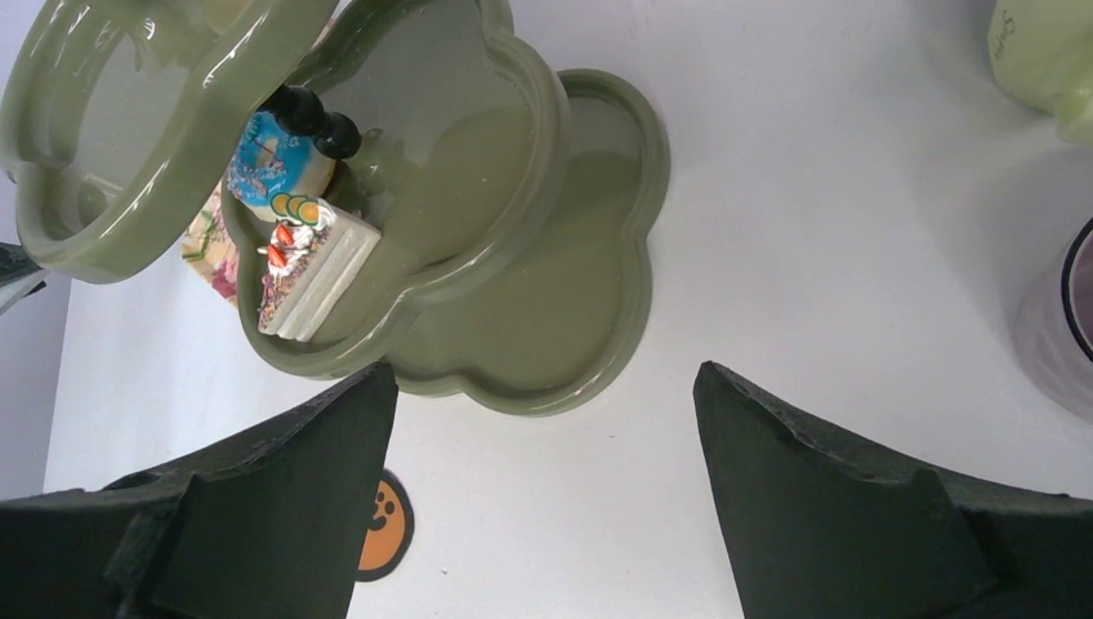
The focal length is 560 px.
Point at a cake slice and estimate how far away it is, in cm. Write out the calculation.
Location: (320, 245)
Edges: (308, 340), (328, 202)
Span in pixels = √((328 - 308)² + (340 - 202)²) = 139 px
Physical span ≈ 7.1 cm
Distance from the camera = focal length × physical span / span in pixels = 560 × 7.1 / 139 = 28.6 cm
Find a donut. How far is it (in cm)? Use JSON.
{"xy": [279, 167], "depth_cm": 29.5}
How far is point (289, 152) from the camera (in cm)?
29.2
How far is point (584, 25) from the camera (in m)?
0.422
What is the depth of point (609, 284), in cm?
35.7
